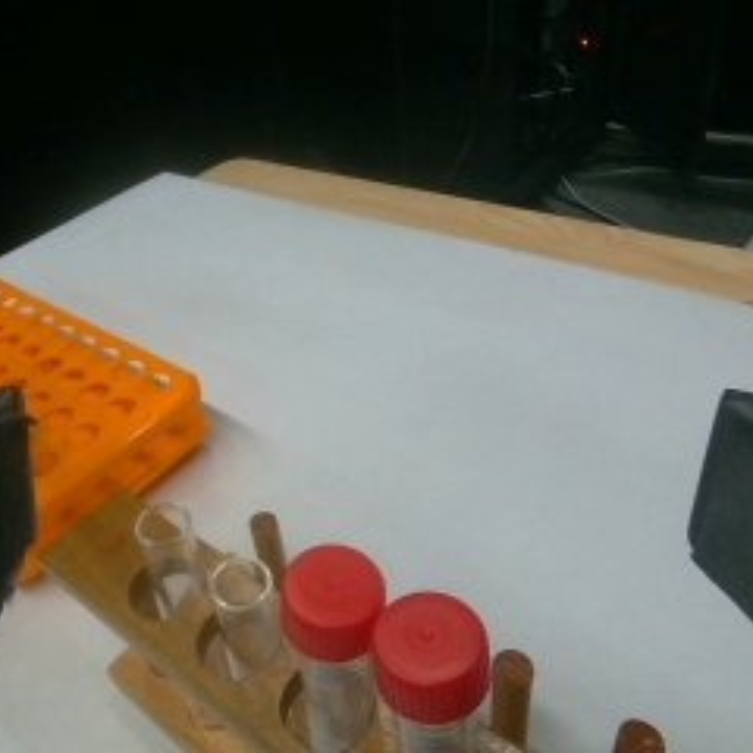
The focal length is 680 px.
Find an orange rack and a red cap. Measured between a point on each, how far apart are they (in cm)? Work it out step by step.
Orange rack: at (114, 409), depth: about 33.7 cm
Red cap: at (331, 575), depth: about 13.4 cm
Difference across the image: about 9.7 cm
Depth difference = 33.7 - 13.4 = 20.3 cm
Straight-line distance = sqrt(difference across the image^2 + depth difference^2) = sqrt(9.7^2 + 20.3^2) = 22.5 cm
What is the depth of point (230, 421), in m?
0.379
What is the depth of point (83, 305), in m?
0.514
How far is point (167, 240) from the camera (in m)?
0.579
